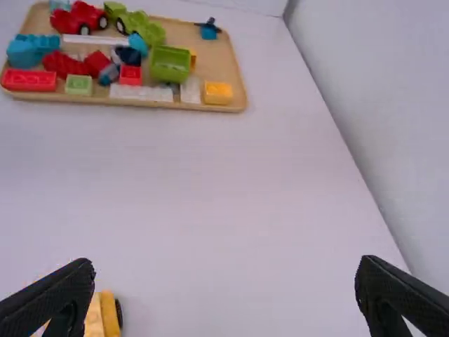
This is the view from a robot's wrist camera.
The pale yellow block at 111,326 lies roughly 20.2 cm from the fingertips.
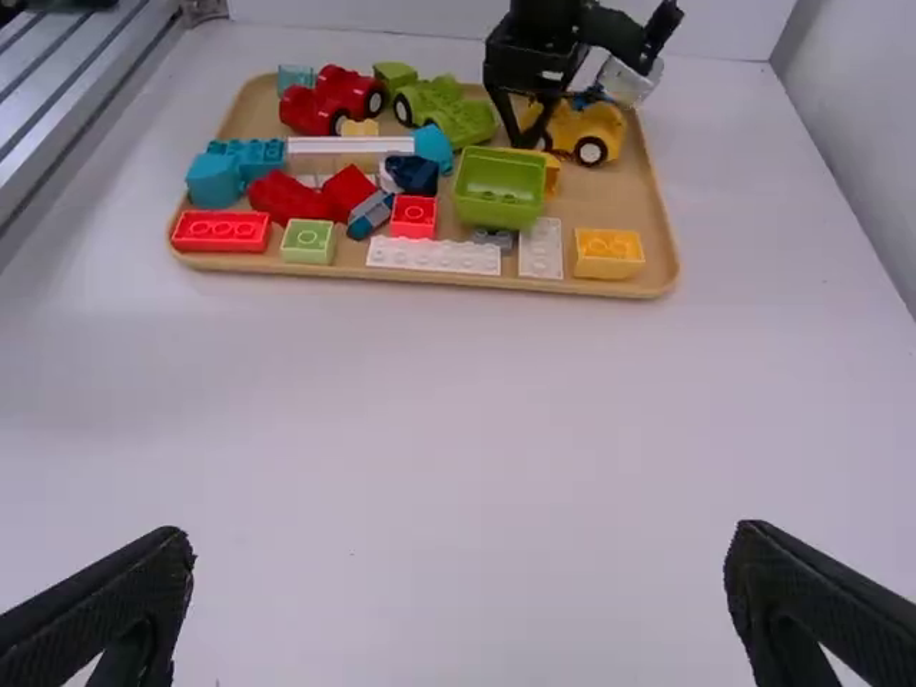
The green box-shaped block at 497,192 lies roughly 37.8 cm from the fingertips.
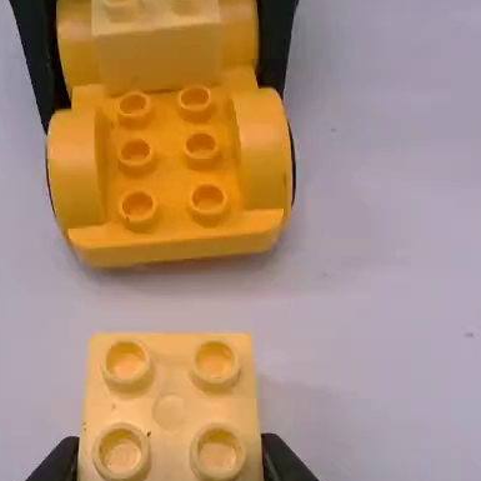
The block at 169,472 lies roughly 1.2 cm from the fingertips.
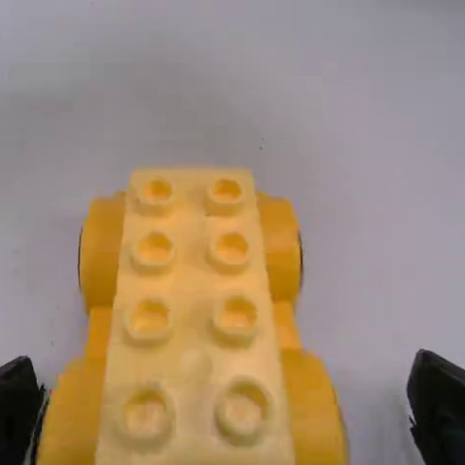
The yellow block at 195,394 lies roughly 3.0 cm from the fingertips.
